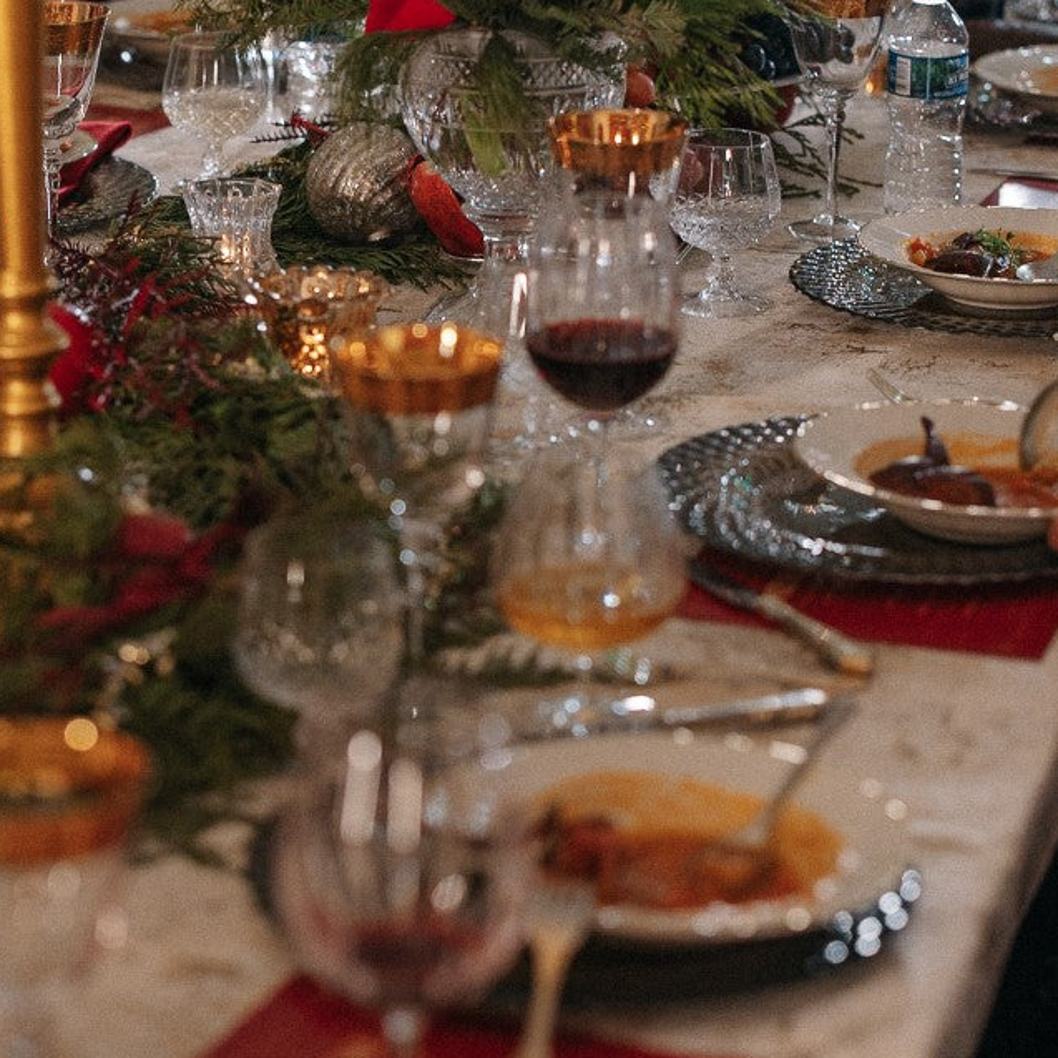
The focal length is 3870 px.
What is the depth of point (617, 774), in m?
1.942
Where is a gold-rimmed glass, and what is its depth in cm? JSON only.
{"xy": [417, 434], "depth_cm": 216.4}
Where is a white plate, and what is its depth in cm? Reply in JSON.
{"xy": [758, 778], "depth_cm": 193.1}
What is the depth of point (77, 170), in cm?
318.8
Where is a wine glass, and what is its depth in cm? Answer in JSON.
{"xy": [407, 909], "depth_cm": 166.7}
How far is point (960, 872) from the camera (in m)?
1.911
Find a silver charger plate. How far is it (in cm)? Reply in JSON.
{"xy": [821, 522], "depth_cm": 231.8}
